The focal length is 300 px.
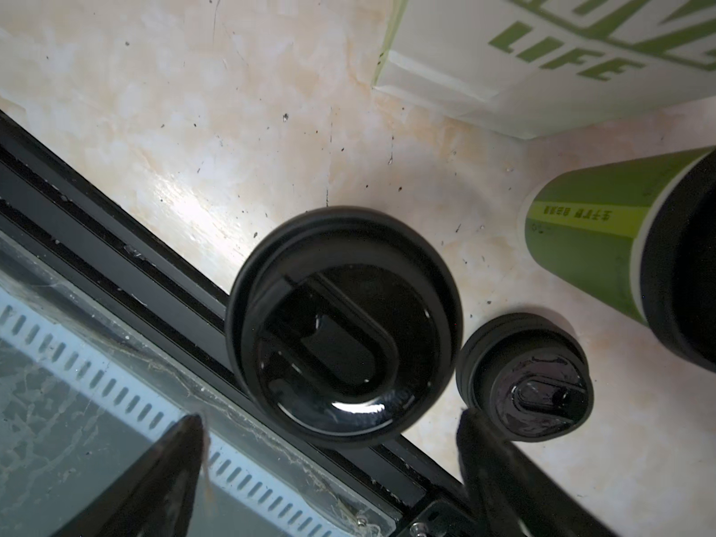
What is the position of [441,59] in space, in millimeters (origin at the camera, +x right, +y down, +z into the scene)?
(36, -85, 131)

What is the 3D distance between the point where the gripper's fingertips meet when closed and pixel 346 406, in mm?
11

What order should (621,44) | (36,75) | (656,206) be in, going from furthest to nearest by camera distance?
(36,75) → (656,206) → (621,44)

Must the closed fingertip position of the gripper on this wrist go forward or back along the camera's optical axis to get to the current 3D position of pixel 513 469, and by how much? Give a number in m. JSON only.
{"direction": "back", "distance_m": 0.021}

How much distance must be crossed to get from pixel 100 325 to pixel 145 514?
0.20m

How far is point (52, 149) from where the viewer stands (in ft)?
0.59

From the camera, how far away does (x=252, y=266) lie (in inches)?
4.03

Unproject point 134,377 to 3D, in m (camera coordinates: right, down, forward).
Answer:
(-0.174, 0.079, 0.221)

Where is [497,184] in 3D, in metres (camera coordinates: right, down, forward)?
(0.096, -0.055, 0.218)

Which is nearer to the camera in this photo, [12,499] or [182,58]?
[182,58]

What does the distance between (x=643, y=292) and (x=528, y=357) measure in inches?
4.00

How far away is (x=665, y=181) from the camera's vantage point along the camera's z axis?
0.415 ft

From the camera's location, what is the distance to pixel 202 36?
17.4cm

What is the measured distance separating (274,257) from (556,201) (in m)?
0.17

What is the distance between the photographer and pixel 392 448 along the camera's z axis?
0.26 metres

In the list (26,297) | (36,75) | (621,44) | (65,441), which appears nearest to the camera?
(621,44)

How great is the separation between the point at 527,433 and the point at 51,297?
356 millimetres

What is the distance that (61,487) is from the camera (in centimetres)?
23.8

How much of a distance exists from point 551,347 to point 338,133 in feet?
0.65

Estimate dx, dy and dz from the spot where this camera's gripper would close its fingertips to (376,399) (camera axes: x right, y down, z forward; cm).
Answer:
(1.6, -0.4, 1.0)

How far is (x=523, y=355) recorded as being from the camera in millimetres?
217

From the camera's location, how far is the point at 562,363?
22.3 centimetres

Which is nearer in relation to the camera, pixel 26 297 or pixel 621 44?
pixel 621 44

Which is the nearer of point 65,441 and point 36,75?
point 36,75

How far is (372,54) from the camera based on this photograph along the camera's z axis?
0.617 ft

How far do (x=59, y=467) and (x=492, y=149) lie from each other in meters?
0.41

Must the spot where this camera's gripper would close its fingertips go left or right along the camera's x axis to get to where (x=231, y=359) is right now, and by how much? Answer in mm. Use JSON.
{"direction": "left", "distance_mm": 34}
